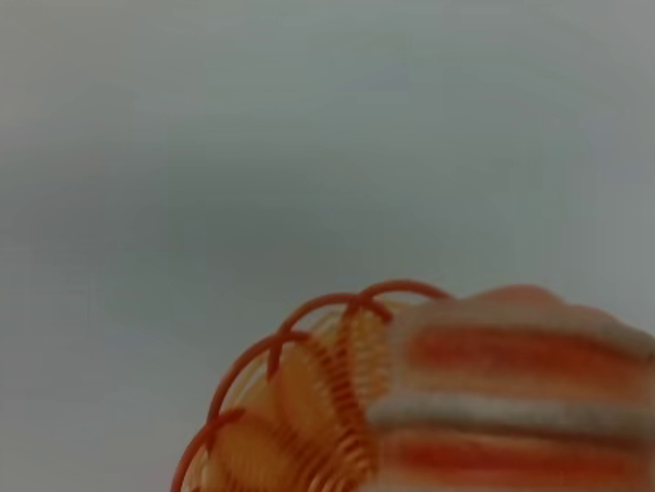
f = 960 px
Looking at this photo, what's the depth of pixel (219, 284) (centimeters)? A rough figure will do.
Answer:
~32 centimeters
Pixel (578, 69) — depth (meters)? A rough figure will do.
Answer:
~0.38 meters
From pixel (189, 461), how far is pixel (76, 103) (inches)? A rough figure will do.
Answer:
~5 inches
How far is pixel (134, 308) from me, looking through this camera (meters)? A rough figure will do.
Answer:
~0.31 meters
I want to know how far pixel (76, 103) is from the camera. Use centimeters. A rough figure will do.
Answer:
~34 centimeters
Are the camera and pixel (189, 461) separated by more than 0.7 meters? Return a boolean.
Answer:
false
